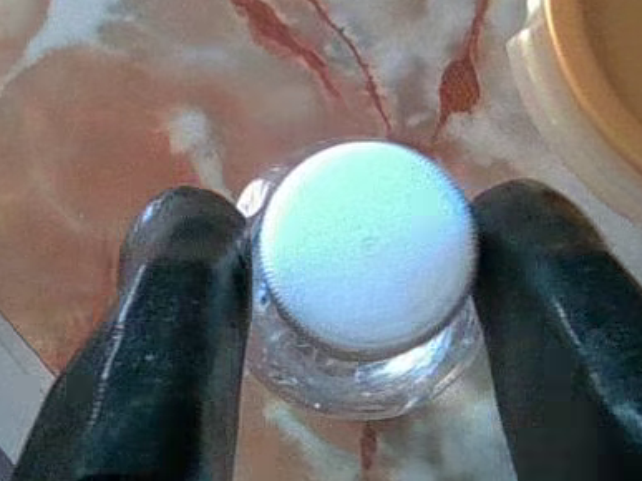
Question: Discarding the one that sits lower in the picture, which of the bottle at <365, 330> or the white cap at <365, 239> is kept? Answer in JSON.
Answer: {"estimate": "the white cap"}

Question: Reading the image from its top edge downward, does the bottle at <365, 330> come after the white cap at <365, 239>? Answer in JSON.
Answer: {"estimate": "yes"}

